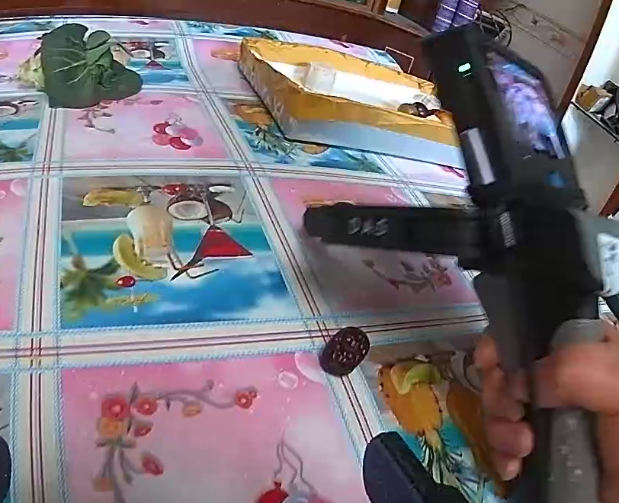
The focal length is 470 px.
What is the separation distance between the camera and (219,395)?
196 mm

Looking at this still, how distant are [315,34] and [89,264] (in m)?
1.357

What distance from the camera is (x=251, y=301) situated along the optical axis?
246 millimetres

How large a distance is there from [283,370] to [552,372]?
0.124m

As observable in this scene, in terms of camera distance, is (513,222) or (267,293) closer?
(513,222)

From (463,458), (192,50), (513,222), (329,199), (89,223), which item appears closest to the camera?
(513,222)

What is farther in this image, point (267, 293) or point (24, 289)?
point (267, 293)

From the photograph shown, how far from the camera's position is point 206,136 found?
0.366 meters

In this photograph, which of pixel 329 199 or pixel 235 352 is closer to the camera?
pixel 235 352

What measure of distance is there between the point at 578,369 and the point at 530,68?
14.5 centimetres

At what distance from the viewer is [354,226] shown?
0.208 meters

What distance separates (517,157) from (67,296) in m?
0.212

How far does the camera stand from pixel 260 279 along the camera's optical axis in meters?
0.261

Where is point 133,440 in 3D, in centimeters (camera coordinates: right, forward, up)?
(-6.8, 16.6, -7.5)

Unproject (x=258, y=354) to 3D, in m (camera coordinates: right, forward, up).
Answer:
(-0.024, 0.221, -0.050)

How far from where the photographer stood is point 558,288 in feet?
0.493

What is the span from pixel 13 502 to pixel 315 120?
0.352m

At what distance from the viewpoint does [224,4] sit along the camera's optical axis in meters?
1.201

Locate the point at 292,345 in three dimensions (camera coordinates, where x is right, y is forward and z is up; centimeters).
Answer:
(-0.8, 23.2, -4.7)

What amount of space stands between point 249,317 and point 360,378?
65 millimetres

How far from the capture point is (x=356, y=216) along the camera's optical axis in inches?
8.18

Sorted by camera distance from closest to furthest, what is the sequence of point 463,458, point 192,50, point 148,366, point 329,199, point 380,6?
point 148,366 → point 463,458 → point 329,199 → point 192,50 → point 380,6

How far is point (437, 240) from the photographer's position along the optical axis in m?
0.179
